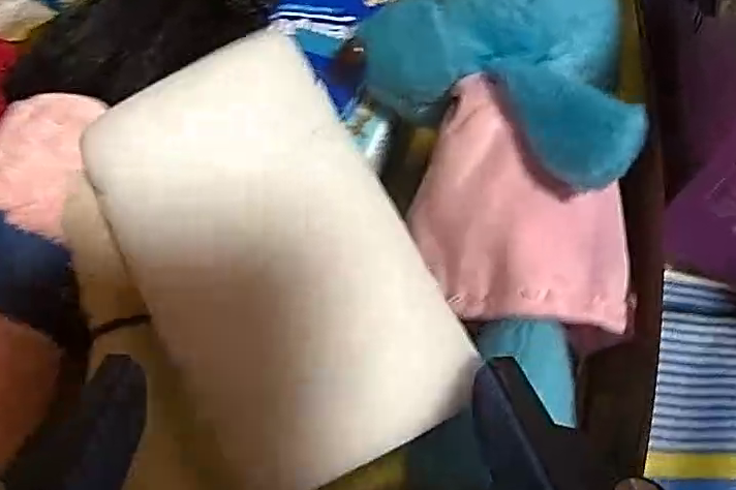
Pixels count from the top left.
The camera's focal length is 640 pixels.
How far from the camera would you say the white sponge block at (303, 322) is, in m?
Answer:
0.12 m
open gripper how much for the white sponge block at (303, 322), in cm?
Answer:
5 cm
